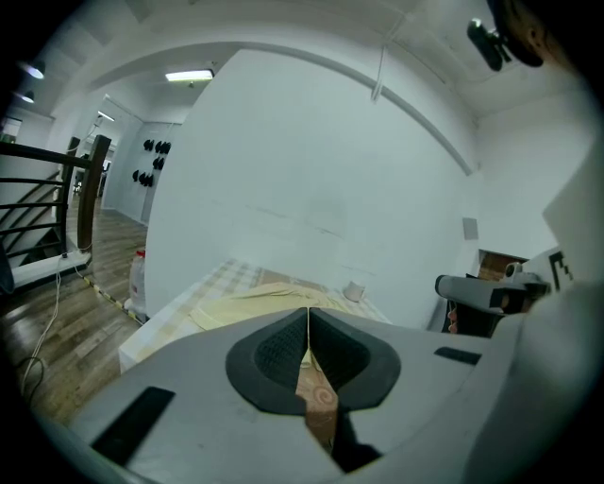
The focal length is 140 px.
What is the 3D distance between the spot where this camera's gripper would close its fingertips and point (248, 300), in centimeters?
38.0

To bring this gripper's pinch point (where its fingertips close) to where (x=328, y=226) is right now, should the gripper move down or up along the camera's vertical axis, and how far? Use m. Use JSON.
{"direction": "up", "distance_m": 0.127}

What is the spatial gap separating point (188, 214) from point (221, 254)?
0.281 m

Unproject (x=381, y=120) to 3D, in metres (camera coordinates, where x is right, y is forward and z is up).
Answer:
(0.493, 0.682, 0.769)

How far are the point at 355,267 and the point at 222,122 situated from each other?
1.093 metres

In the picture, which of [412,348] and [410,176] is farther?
[410,176]

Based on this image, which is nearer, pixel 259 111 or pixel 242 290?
pixel 242 290

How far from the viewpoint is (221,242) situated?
658 mm

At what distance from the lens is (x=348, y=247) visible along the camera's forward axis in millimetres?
758

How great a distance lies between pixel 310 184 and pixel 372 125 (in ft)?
1.876

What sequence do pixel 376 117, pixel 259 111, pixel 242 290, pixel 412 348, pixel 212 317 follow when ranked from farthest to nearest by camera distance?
pixel 376 117 → pixel 259 111 → pixel 242 290 → pixel 212 317 → pixel 412 348

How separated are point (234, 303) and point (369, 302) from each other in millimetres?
672

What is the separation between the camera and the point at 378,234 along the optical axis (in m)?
0.776

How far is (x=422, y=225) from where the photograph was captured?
821 mm

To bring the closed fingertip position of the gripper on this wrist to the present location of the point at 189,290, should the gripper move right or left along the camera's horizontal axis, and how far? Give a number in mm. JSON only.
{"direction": "left", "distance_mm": 338}

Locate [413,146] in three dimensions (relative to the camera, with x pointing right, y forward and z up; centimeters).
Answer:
(75.9, 73.7, 65.1)

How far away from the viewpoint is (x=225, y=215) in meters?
0.644

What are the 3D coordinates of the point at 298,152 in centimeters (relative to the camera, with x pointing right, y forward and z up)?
(-3.0, 65.2, 44.5)

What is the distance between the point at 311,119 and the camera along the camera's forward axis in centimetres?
63.2

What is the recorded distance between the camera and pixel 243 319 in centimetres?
32.6

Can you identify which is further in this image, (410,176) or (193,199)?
(410,176)

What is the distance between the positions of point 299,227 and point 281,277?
264mm

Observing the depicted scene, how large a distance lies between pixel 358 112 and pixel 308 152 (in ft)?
1.457

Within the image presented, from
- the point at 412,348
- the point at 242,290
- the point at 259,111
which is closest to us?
the point at 412,348

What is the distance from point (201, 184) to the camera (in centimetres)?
60.4

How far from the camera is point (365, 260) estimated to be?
78.5cm

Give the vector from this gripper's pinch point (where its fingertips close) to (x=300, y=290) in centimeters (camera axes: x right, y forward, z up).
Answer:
(-2.6, 48.6, -16.4)
